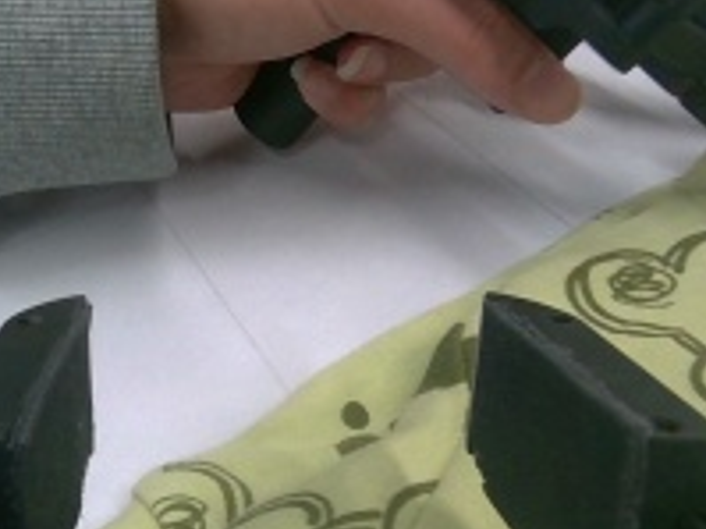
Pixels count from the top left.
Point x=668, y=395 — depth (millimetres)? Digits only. 81
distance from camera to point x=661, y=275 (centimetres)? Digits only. 18.5
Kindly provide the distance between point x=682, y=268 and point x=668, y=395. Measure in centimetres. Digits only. 11.4
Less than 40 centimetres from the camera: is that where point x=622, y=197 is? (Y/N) Y.
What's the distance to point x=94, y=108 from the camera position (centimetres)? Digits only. 18.7
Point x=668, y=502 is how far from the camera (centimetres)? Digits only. 7.4
